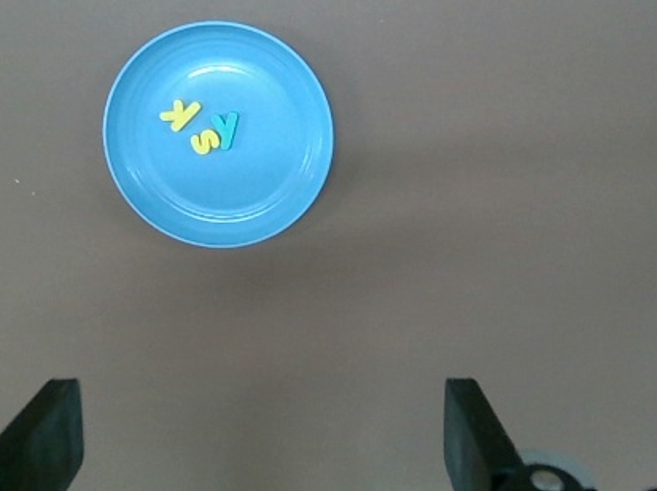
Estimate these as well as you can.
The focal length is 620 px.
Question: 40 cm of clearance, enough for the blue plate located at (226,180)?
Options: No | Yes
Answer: Yes

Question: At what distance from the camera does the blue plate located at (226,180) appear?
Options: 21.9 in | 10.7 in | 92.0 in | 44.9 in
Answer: 21.9 in

